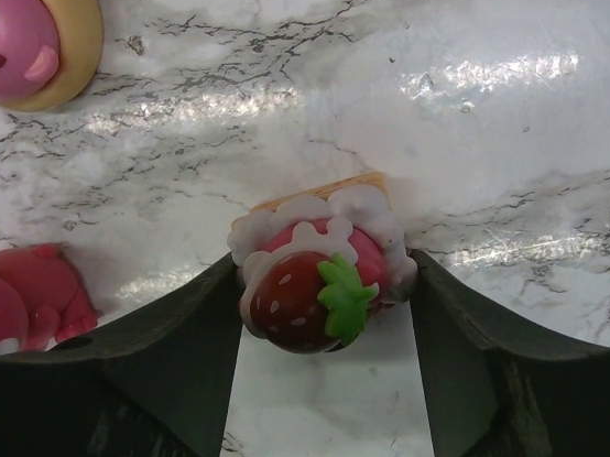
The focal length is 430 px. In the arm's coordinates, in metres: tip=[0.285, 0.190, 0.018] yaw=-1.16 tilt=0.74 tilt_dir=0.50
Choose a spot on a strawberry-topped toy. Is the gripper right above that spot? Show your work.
Strawberry-topped toy: pixel (322, 258)
Where the gripper would land: (327, 263)
Offset right in the picture ~ 0.005 m
Offset up in the picture ~ 0.013 m
Picture right, in the arm's axes = (cos(yaw), sin(yaw)) = (cos(-1.16), sin(-1.16)) = (0.399, -0.917)
Picture up, in the arm's axes = (-sin(yaw), cos(yaw)) = (0.917, 0.399)
Move = offset right * picture right + offset up * picture up = 0.005 * (0.399, -0.917) + 0.013 * (0.917, 0.399) = (0.014, 0.001) m
Target = tip + move = (0.285, 0.190) + (0.014, 0.001) = (0.299, 0.191) m
Length of the move = sqrt(0.014**2 + 0.001**2) = 0.014 m
Lined up (within 0.02 m)? 0.014 < 0.02, so yes
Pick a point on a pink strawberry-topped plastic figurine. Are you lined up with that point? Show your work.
Pink strawberry-topped plastic figurine: pixel (40, 303)
Where the gripper would land: (327, 263)
Offset right in the picture ~ -0.093 m
Offset up in the picture ~ -0.010 m
Picture right, in the arm's axes = (cos(yaw), sin(yaw)) = (cos(-1.16), sin(-1.16)) = (0.399, -0.917)
Picture up, in the arm's axes = (-sin(yaw), cos(yaw)) = (0.917, 0.399)
Move = offset right * picture right + offset up * picture up = -0.093 * (0.399, -0.917) + (-0.010) * (0.917, 0.399) = (-0.046, 0.081) m
Target = tip + move = (0.285, 0.190) + (-0.046, 0.081) = (0.239, 0.271) m
Length of the move = sqrt((-0.046)**2 + 0.081**2) = 0.093 m
Lined up (within 0.02 m)? 0.093 >= 0.02, so no
